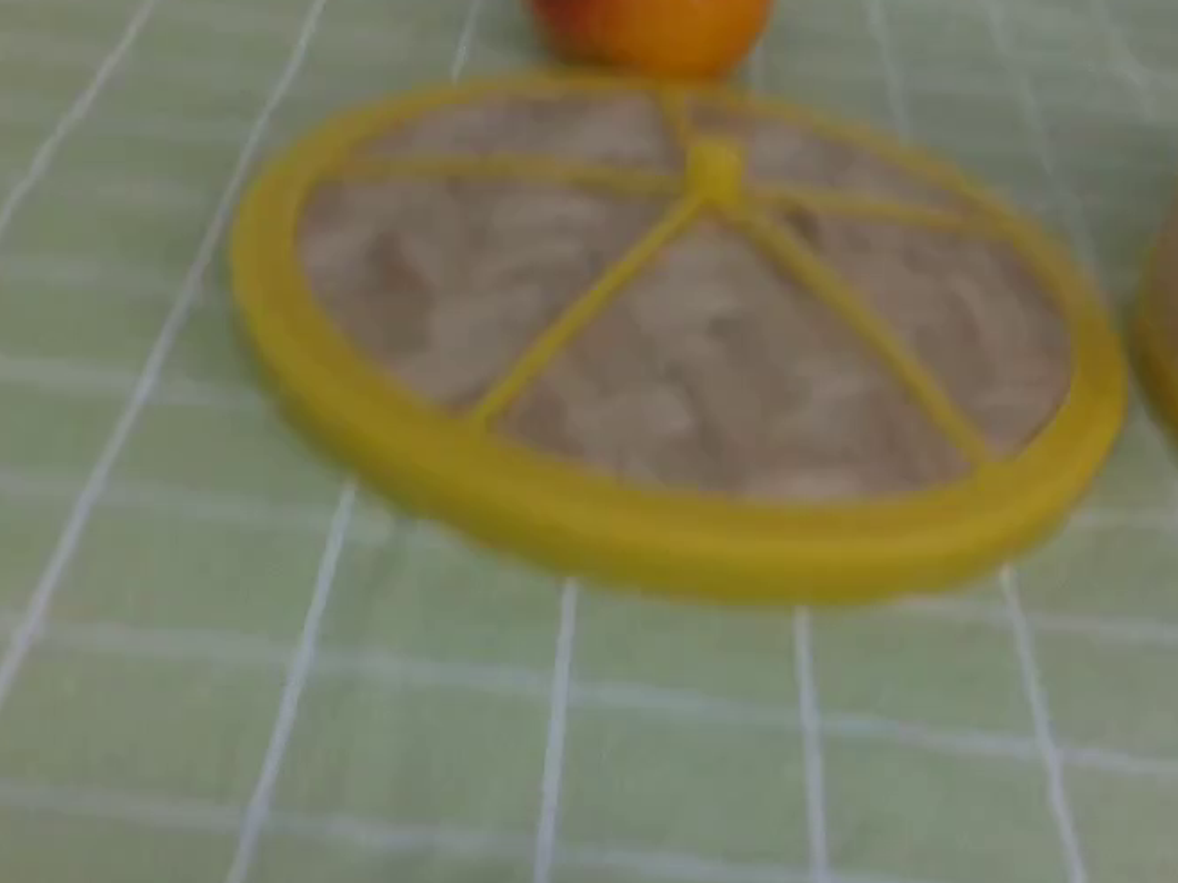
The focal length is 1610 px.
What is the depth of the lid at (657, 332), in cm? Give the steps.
True span: about 20.9 cm
Edge pixels: (235, 245), (1115, 428)
Span in the image = sqrt((1115 - 235)^2 + (428 - 245)^2) = 899 px
Depth = focal length * true span / span in the image = 1610 * 20.9 / 899 = 37.4 cm
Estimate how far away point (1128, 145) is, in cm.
54.3
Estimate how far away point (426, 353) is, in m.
0.341
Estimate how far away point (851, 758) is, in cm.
30.4
